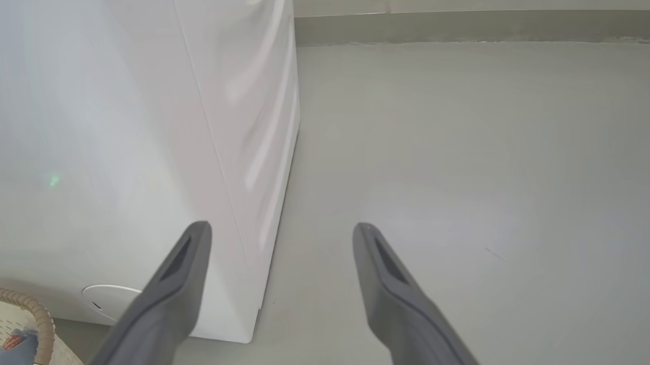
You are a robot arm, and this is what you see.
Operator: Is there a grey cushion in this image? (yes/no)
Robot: No.
